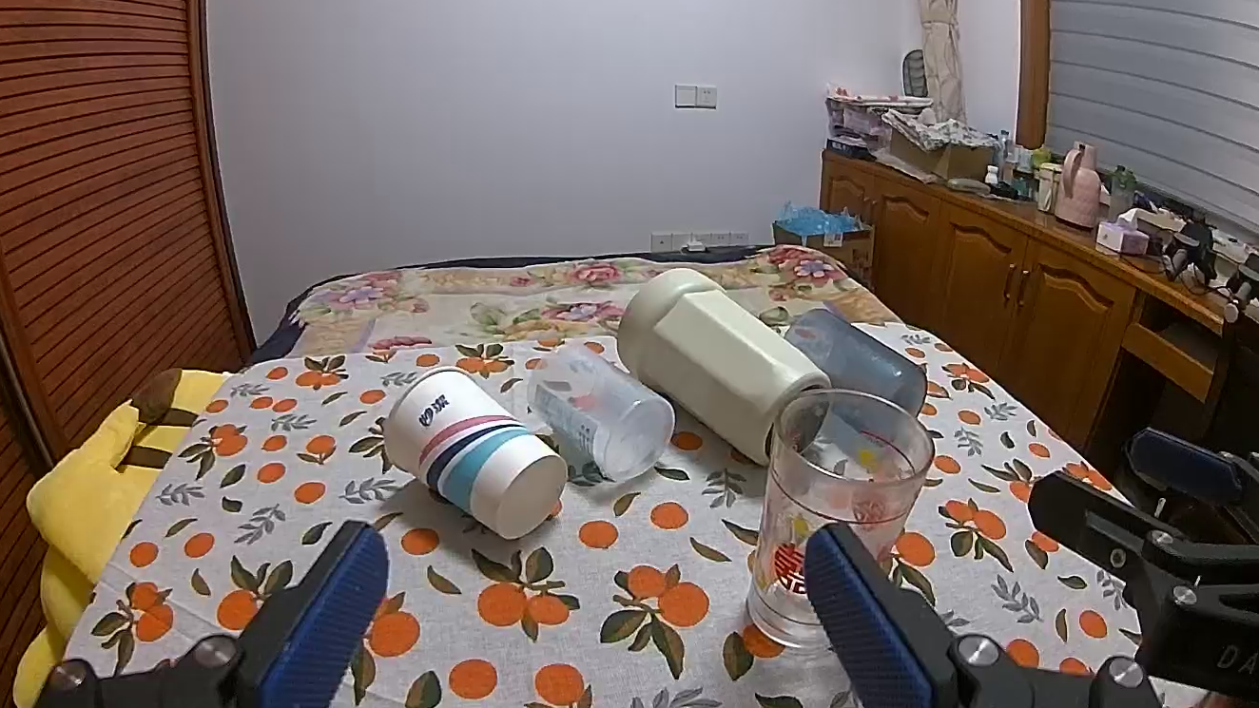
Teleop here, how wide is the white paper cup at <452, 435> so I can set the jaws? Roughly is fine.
56 millimeters
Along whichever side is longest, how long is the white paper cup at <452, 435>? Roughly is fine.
102 millimeters
